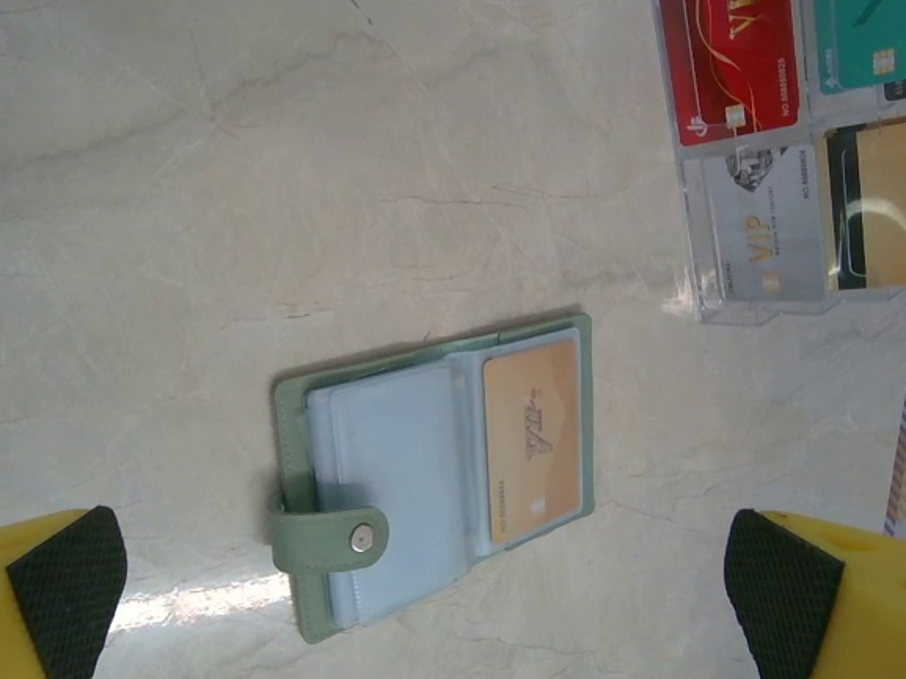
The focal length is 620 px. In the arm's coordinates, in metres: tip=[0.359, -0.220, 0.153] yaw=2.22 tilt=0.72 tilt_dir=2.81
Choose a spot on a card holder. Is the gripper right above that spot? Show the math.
Card holder: at (437, 473)
Spot straight below the gripper: (183, 393)
Gap right in the picture ≈ 0.093 m
Gap up in the picture ≈ -0.043 m
Picture right, in the arm's axes = (cos(yaw), sin(yaw)) = (cos(2.22), sin(2.22)) = (-0.605, 0.797)
Picture up, in the arm's axes = (-sin(yaw), cos(yaw)) = (-0.797, -0.605)
Move = gap right × picture right + gap up × picture up = 0.093 × (-0.605, 0.797) + (-0.043) × (-0.797, -0.605) = (-0.022, 0.100) m
Target = tip + move = (0.359, -0.220) + (-0.022, 0.100) = (0.337, -0.120) m
Distance to move = √((-0.022)² + 0.100²) = 0.102 m
Lined up (within 0.02 m)? 0.102 ≥ 0.02, so no
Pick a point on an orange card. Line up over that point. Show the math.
Orange card: at (534, 434)
Spot straight below the gripper: (183, 393)
Gap right in the picture ≈ 0.150 m
Gap up in the picture ≈ -0.037 m
Picture right, in the arm's axes = (cos(yaw), sin(yaw)) = (cos(2.22), sin(2.22)) = (-0.605, 0.797)
Picture up, in the arm's axes = (-sin(yaw), cos(yaw)) = (-0.797, -0.605)
Move = gap right × picture right + gap up × picture up = 0.150 × (-0.605, 0.797) + (-0.037) × (-0.797, -0.605) = (-0.061, 0.142) m
Target = tip + move = (0.359, -0.220) + (-0.061, 0.142) = (0.298, -0.078) m
Distance to move = √((-0.061)² + 0.142²) = 0.155 m
Lined up to begin with (within 0.02 m)? 0.155 ≥ 0.02, so no
